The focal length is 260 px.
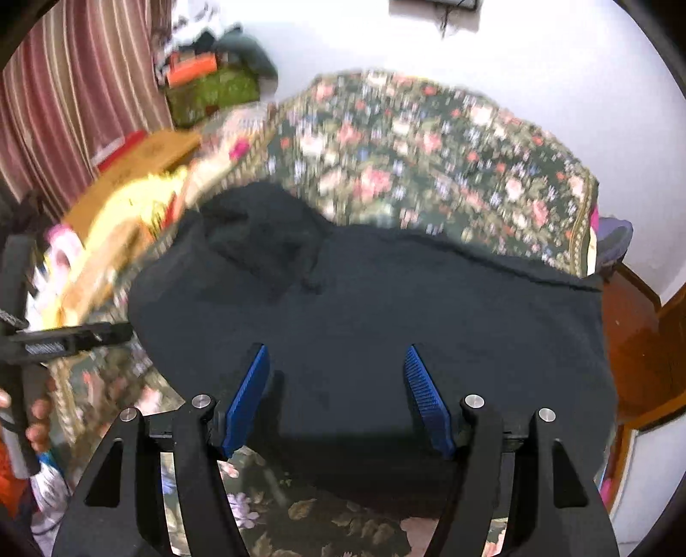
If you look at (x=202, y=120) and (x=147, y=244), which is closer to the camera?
(x=147, y=244)

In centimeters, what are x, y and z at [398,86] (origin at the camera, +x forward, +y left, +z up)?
(48.1, -14.8, 46.1)

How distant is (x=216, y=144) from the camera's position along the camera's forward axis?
0.78m

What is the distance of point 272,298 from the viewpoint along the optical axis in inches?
6.36

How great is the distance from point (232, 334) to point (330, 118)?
1.574ft

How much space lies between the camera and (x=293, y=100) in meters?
0.47

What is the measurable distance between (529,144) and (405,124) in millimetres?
267

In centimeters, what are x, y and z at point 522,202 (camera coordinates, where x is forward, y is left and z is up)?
(39.6, -35.7, 15.4)

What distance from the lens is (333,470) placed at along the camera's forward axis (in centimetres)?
9.7

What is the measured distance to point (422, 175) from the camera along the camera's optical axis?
1.019 feet

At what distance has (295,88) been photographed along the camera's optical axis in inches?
50.07

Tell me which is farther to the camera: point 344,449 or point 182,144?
point 182,144

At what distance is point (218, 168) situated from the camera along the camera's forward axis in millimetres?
480

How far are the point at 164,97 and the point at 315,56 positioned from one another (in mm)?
968

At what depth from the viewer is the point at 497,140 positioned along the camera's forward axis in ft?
1.28

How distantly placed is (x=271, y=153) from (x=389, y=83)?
13.22 inches

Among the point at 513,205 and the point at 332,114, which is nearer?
the point at 513,205
